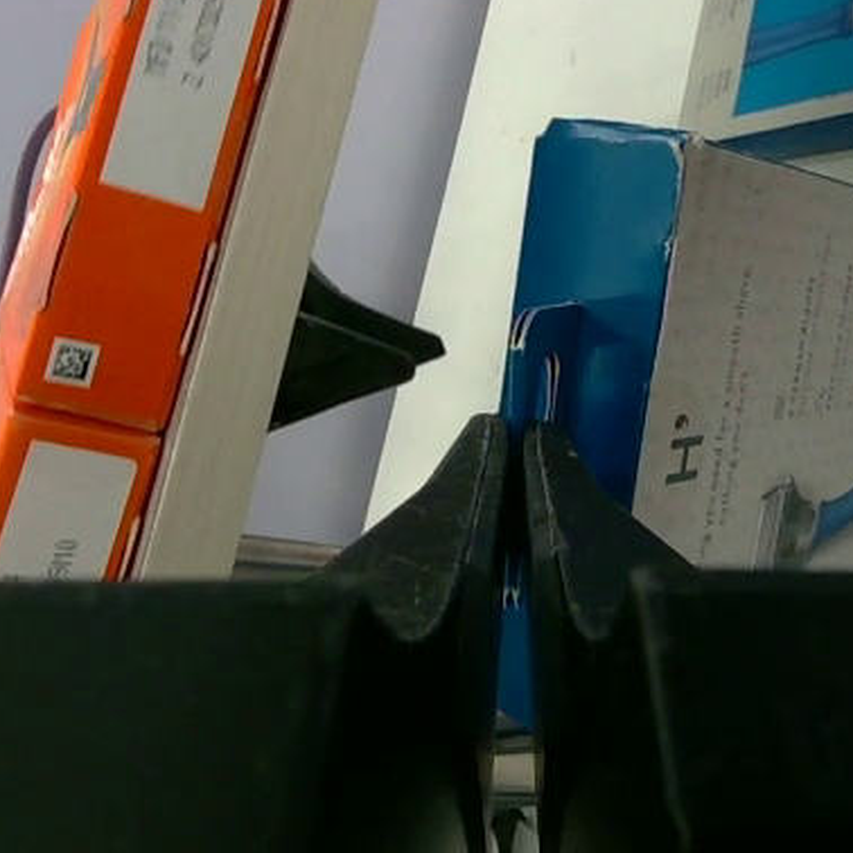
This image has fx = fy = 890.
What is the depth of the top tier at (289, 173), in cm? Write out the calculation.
Physical size: about 1.5 cm
Opposite edges: (247, 163), (330, 184)
Size in the image = sqrt((330 - 247)^2 + (184 - 163)^2) = 86 px
Depth = focal length * physical size / size in the image = 890 * 1.5 / 86 = 15.5 cm
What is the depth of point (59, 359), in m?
0.147
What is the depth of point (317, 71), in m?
0.162
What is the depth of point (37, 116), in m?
0.782
